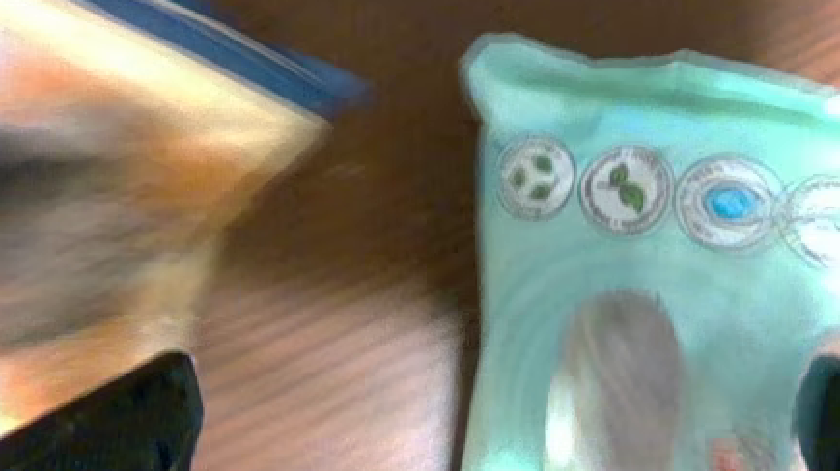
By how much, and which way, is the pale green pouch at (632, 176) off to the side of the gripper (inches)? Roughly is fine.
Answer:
right: 1 in
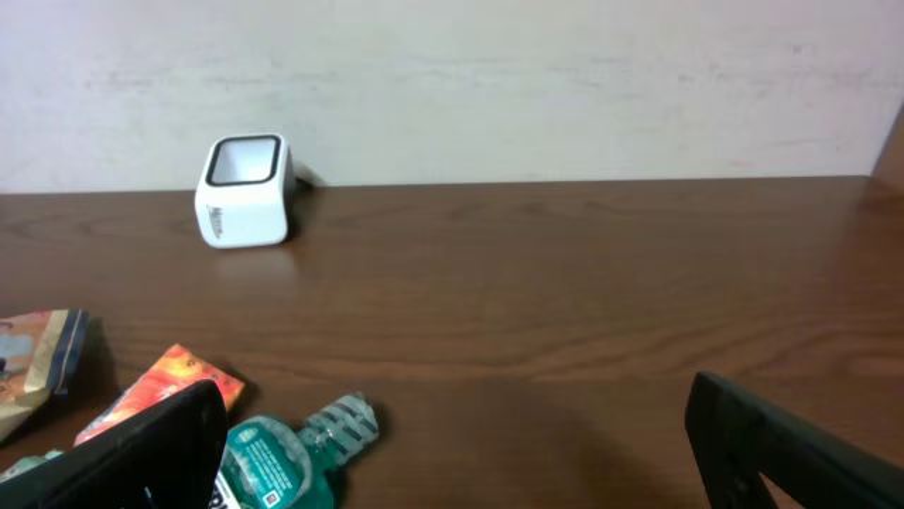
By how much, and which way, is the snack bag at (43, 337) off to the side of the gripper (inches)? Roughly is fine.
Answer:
left: 11 in
